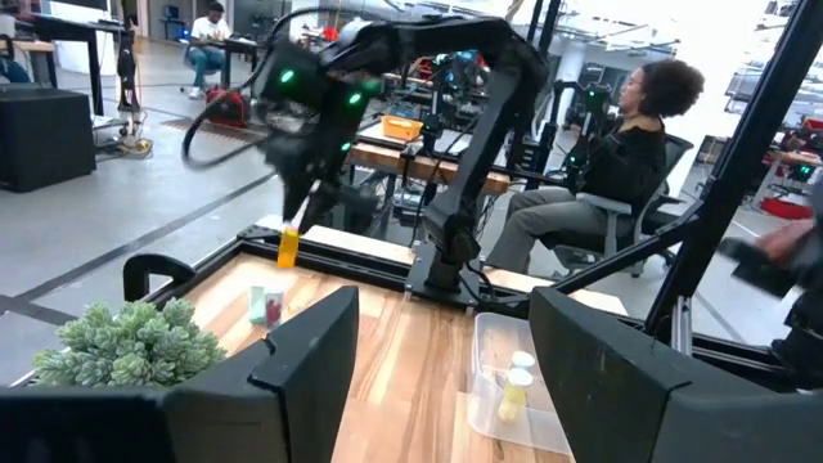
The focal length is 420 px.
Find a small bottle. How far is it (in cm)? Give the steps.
Location: (518, 377)
Edge pixels: (508, 422), (522, 369)
Size in the image = sqrt((522 - 508)**2 + (422 - 369)**2) = 55 px
Real size ~ 6.0 cm
Distance = focal length * real size / size in the image = 420 * 6.0 / 55 = 45.8 cm
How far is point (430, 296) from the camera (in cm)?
68.2
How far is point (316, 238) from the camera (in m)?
0.817
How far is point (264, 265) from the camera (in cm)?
70.5
